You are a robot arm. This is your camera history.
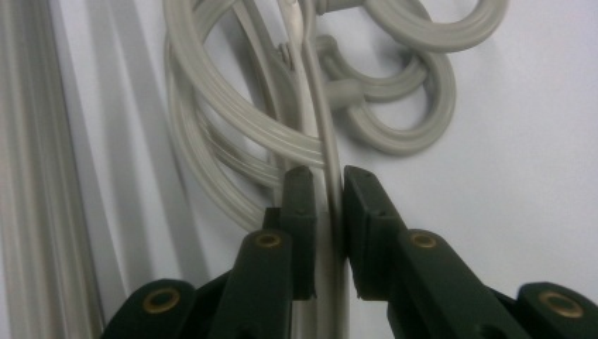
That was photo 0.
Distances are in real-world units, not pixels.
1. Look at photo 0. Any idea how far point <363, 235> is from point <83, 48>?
0.156 meters.
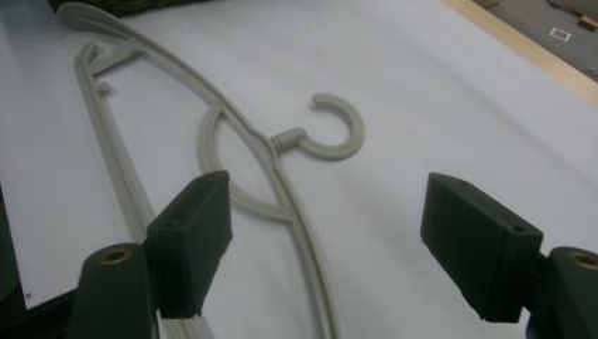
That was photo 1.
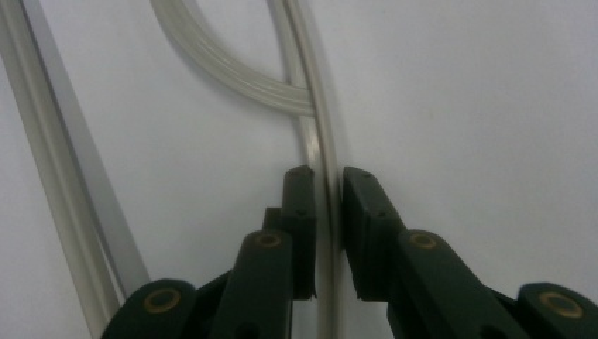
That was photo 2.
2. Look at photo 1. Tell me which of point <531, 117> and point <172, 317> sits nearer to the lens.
Point <172, 317>.
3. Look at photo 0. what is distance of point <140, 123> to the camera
0.141 meters.
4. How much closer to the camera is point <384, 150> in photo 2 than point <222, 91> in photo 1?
0.159 meters.
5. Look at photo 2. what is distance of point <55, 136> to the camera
0.103 meters.
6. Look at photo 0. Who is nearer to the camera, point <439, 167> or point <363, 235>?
Point <363, 235>.
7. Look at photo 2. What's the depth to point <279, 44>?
0.112 meters.
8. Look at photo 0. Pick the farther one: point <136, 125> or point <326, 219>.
Point <136, 125>.
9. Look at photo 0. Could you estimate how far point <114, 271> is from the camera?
0.127 meters.
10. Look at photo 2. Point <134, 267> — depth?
0.110 meters.
